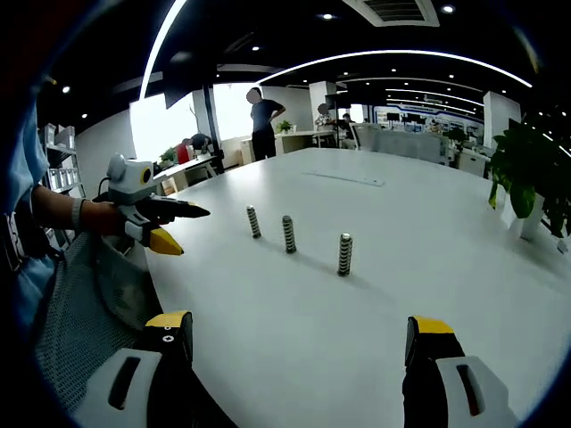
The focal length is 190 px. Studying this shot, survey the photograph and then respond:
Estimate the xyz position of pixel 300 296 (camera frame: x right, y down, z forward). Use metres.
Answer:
(0.007, 0.082, 0.215)

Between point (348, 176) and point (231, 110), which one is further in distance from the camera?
point (231, 110)

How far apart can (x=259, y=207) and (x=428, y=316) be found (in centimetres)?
40.9

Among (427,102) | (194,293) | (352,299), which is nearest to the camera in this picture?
(352,299)

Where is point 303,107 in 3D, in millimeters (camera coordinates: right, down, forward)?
(317, -4004, 5367)

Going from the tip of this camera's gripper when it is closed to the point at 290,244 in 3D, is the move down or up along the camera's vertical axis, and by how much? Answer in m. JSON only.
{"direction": "up", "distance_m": 0.037}

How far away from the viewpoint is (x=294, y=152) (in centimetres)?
118.1

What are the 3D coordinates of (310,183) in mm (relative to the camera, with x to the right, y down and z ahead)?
(51, -137, 570)

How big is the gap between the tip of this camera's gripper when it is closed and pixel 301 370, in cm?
6.8

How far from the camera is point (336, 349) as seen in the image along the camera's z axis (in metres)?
0.151

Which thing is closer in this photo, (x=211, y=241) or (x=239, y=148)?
(x=211, y=241)

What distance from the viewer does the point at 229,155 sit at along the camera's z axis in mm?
4610

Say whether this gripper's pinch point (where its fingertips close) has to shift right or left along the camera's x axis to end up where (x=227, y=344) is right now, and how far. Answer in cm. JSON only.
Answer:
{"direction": "left", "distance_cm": 7.5}

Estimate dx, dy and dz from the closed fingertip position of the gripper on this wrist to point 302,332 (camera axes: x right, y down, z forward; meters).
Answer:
(0.004, 0.045, 0.047)

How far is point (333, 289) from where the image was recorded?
8.59 inches

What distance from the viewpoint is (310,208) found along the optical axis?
16.47 inches

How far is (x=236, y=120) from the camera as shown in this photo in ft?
14.051

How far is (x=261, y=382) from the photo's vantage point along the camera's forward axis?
12.6 centimetres

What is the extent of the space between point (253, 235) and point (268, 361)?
8.88 inches

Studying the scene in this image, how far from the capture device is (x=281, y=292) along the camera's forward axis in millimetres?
222

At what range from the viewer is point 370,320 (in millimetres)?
172

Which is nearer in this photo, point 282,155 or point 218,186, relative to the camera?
point 218,186

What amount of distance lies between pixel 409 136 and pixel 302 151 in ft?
2.328

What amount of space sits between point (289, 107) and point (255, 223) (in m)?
6.083

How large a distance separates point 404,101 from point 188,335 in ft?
22.596

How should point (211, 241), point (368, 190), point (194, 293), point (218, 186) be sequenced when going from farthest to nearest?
1. point (218, 186)
2. point (368, 190)
3. point (211, 241)
4. point (194, 293)

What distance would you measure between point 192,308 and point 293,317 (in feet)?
0.441
